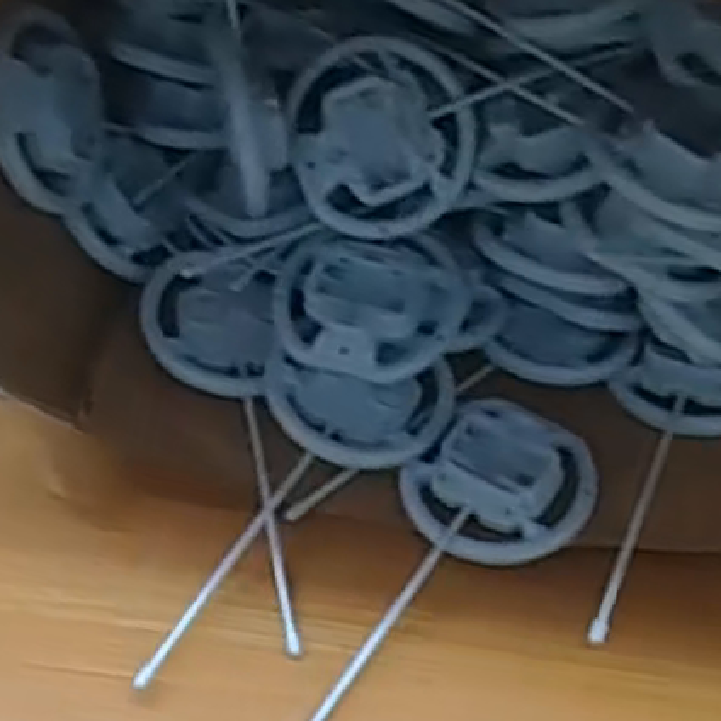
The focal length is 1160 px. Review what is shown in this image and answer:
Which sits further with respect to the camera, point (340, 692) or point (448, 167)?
point (448, 167)

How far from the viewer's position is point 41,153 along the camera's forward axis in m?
0.61

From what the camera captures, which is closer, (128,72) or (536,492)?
(536,492)

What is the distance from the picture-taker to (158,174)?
709mm

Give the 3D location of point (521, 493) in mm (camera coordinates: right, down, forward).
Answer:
(85, 70, 607)

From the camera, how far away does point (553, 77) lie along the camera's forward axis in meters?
0.62

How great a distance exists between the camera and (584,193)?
61.2 centimetres

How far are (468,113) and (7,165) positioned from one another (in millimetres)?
240

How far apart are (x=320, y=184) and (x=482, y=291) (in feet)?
0.38

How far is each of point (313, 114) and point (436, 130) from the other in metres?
0.07

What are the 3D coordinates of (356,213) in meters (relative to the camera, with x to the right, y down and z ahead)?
(-0.002, -0.081, 0.651)

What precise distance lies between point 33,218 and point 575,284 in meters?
0.30

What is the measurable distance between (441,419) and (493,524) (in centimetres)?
6.9

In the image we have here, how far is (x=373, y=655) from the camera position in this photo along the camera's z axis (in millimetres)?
569

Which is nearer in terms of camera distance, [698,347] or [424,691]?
[424,691]

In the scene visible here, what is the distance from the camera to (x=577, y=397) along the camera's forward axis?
2.199 feet

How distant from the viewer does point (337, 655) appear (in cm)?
57.1

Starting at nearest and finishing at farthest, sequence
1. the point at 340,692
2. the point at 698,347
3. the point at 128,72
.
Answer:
the point at 340,692 → the point at 698,347 → the point at 128,72

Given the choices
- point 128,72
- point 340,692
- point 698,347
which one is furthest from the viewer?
point 128,72

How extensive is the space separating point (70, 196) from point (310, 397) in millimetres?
172

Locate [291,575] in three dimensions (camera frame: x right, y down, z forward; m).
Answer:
(-0.036, 0.111, 0.599)

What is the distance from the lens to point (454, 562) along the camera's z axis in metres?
0.60

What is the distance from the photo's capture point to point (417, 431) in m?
0.64
